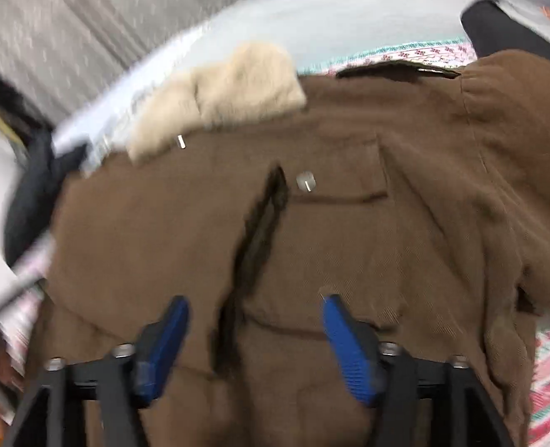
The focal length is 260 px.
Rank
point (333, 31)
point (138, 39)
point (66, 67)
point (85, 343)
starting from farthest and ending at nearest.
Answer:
point (138, 39) > point (66, 67) > point (333, 31) > point (85, 343)

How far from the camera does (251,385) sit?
0.131m

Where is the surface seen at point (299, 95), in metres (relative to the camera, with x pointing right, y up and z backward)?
(0.029, 0.140, -0.254)

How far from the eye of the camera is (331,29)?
0.408 meters

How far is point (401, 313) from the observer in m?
0.125

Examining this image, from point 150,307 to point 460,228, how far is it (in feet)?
0.770

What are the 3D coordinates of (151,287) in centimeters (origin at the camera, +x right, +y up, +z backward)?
(-10.2, -5.3, -18.9)

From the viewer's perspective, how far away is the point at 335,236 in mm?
165

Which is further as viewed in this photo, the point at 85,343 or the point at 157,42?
the point at 157,42

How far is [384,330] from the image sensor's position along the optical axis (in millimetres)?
124

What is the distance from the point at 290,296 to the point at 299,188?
0.276ft

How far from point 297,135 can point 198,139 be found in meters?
0.130

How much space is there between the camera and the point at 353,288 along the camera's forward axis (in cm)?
14.2

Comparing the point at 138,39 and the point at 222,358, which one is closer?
the point at 222,358

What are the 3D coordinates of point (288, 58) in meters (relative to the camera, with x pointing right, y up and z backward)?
(0.021, 0.214, -0.280)

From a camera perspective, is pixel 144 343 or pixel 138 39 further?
pixel 138 39

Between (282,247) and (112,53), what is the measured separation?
2.089 metres

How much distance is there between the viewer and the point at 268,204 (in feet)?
0.654

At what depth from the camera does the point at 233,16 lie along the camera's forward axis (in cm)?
84.1

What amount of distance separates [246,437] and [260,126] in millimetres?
273

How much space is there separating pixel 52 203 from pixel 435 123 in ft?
2.072

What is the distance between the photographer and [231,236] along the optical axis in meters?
0.185

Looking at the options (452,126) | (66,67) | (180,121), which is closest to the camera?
(452,126)
